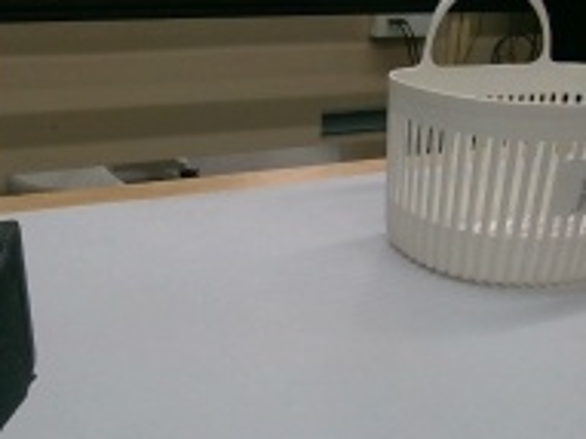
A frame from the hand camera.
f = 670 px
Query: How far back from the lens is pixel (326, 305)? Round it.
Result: 34 centimeters.
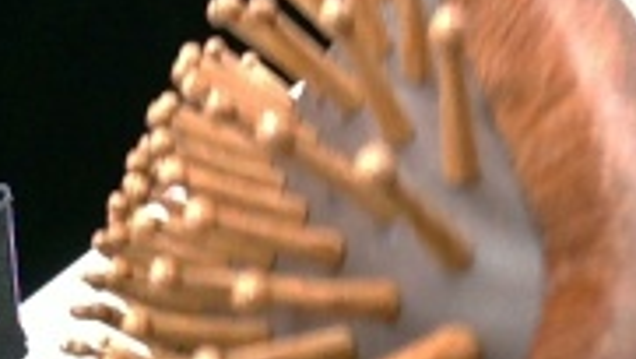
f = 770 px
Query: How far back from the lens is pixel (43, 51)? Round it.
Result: 133 centimeters.
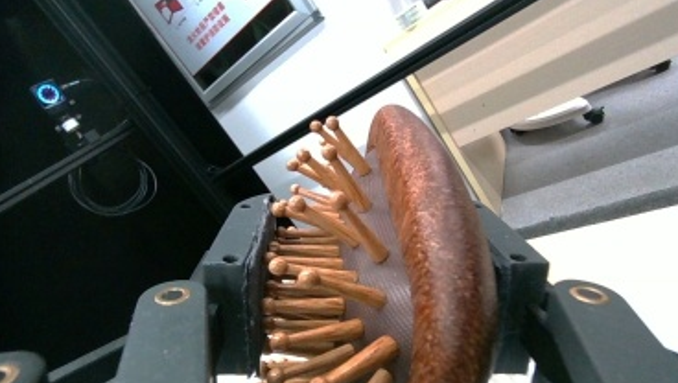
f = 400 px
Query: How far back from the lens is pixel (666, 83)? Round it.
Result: 153 centimeters.
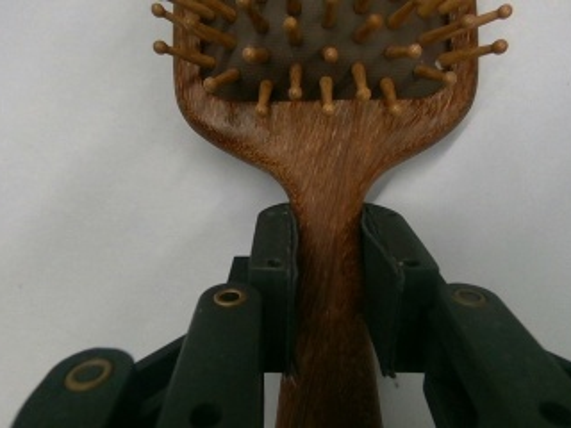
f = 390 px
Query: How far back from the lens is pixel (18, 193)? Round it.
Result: 13 centimeters.
